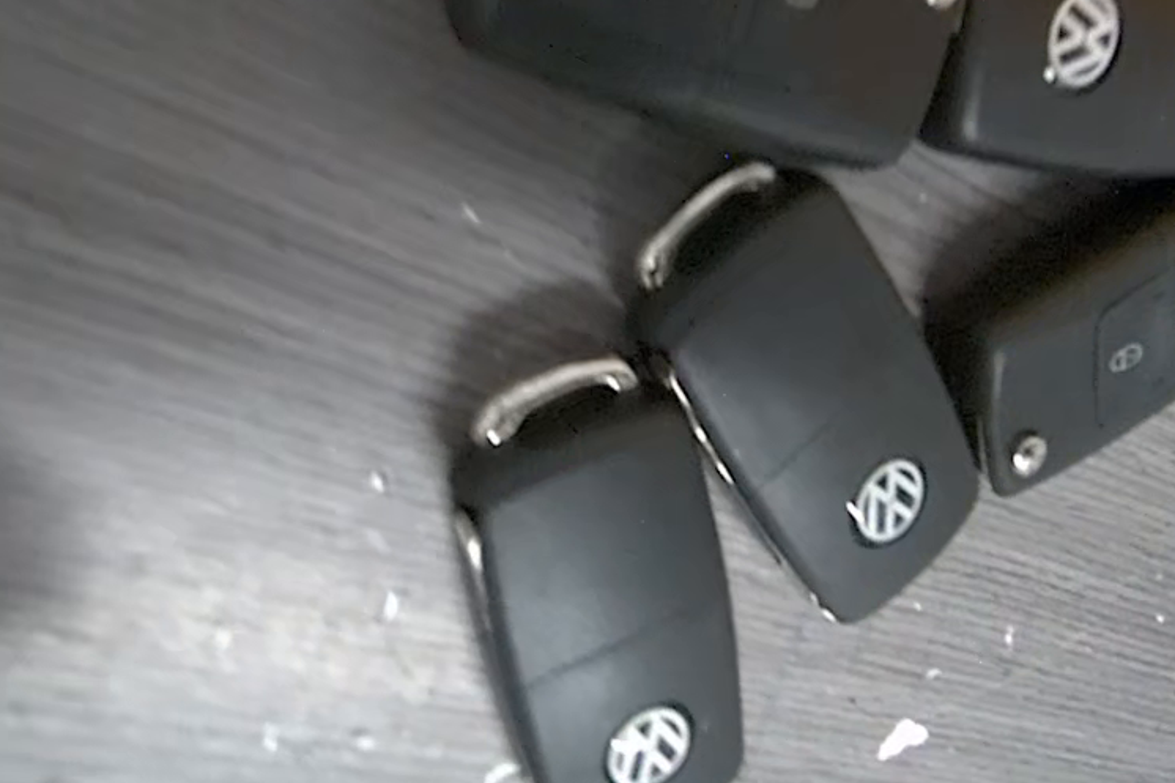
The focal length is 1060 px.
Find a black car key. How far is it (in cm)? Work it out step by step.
Pixel: (774, 323)
Endpoints: (709, 449), (912, 320)
Apparent span = sqrt((912 - 709)^2 + (449 - 320)^2) = 241 px
True span ≈ 3.3 cm
Distance from the camera = focal length * true span / apparent span = 1060 * 3.3 / 241 = 14.5 cm
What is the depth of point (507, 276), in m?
0.135
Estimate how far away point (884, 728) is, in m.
0.192
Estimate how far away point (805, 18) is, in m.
0.123
